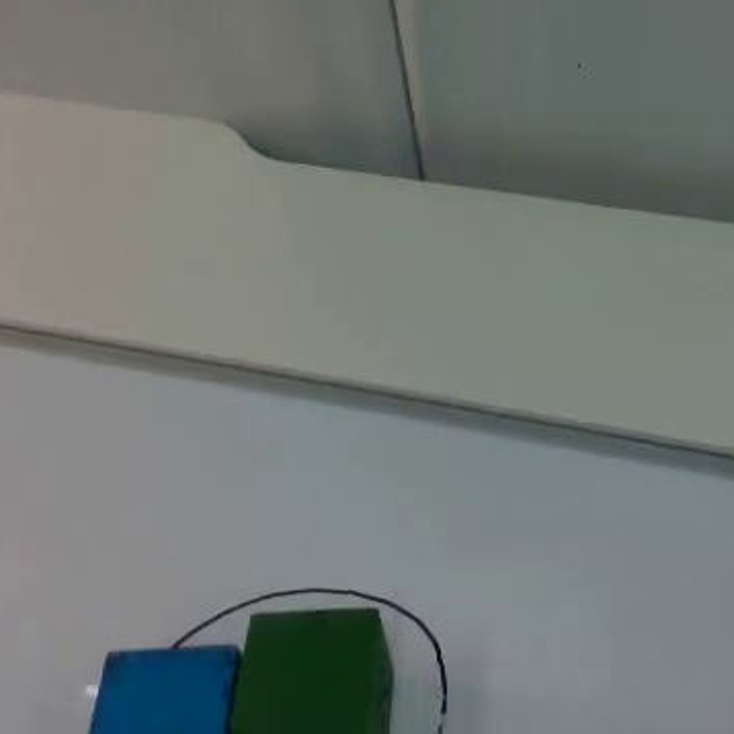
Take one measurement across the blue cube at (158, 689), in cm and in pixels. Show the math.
Real size ≈ 4.8 cm
Edge pixels: (99, 689), (232, 689)
Size in the image = 232 - 99 = 133 px
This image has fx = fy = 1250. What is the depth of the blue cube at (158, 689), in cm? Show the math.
Distance from the camera = focal length × real size / size in the image = 1250 × 4.8 / 133 = 45.1 cm
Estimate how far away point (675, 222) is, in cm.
70.4
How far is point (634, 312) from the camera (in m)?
0.654
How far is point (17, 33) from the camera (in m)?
0.776
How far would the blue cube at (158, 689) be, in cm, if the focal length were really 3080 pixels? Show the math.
Distance from the camera = focal length × real size / size in the image = 3080 × 4.8 / 133 = 111.2 cm
